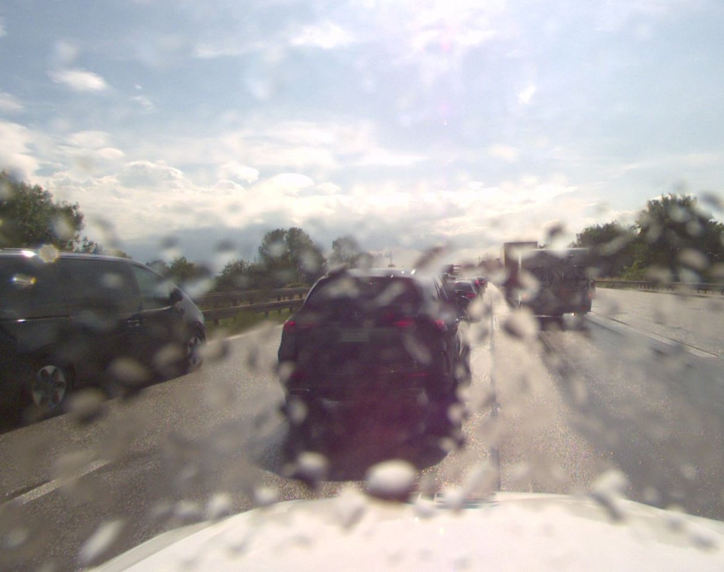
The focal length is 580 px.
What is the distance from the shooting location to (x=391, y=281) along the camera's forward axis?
223 inches

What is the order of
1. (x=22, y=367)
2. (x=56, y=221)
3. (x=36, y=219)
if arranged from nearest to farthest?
(x=22, y=367) → (x=56, y=221) → (x=36, y=219)

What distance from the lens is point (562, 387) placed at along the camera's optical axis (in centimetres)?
746

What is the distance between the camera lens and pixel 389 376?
5506 mm

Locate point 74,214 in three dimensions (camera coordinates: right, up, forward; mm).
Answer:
(-21629, 5516, 48435)

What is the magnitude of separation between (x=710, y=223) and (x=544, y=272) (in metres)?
42.1

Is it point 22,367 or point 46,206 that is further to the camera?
point 46,206

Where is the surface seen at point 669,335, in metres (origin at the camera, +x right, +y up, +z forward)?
(7.45, -1.19, 13.06)

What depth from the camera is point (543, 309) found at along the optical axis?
17381 mm

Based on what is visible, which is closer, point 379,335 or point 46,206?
point 379,335

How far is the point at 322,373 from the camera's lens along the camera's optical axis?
5653mm

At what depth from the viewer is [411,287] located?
5753mm

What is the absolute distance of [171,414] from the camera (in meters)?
7.23

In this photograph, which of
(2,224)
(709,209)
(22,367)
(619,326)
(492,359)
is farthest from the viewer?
(709,209)

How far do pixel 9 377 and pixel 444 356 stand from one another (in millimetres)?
4657

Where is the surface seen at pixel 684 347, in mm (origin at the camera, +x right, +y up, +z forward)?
(6522, -1222, 10857)

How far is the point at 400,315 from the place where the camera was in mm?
5631

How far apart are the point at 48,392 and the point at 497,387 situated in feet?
17.6

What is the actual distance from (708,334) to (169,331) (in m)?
11.8

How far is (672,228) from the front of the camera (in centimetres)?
5014

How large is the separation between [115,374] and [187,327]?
172cm

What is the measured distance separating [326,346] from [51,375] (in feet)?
12.1

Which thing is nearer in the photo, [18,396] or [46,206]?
[18,396]
